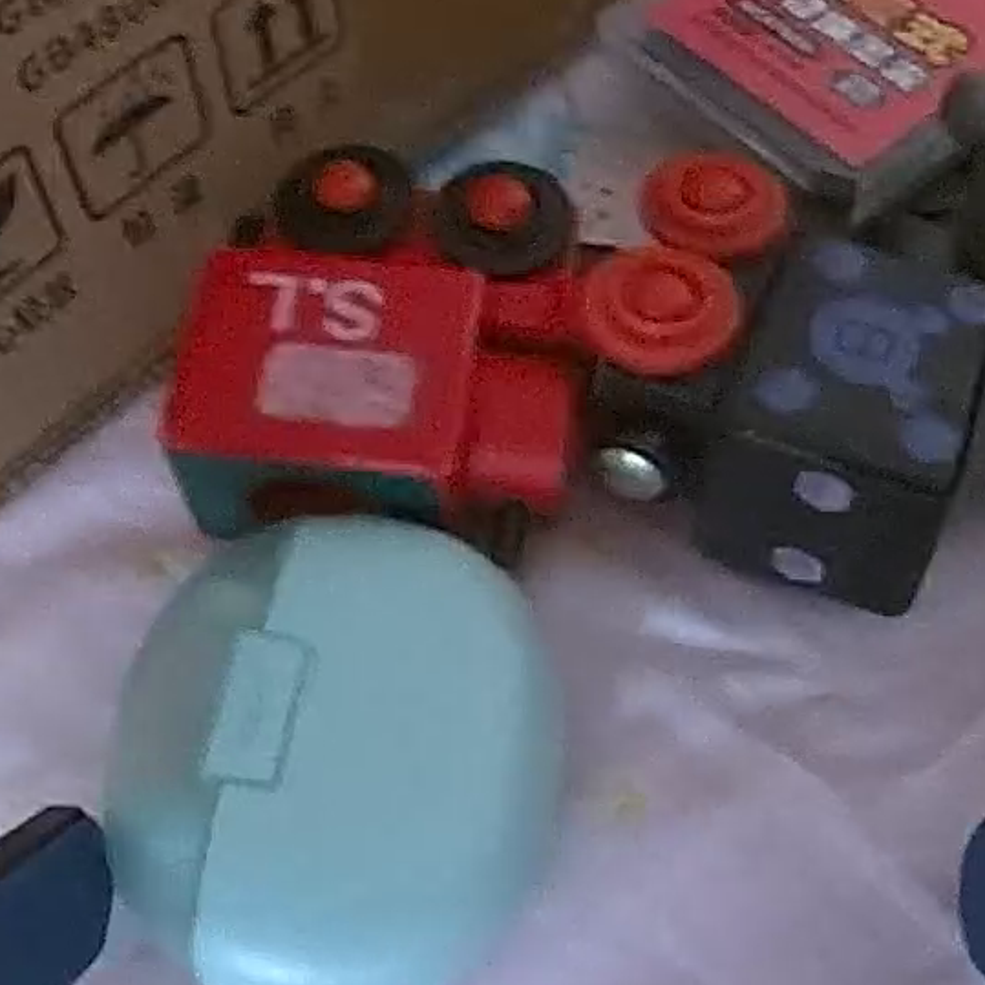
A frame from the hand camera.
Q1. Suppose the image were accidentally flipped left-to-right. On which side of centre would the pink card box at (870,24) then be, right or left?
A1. left

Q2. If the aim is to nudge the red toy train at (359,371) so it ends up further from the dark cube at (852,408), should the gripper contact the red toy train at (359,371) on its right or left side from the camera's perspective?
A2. right

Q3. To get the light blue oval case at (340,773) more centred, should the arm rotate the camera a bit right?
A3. no

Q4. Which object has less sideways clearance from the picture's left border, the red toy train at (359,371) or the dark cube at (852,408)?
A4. the red toy train

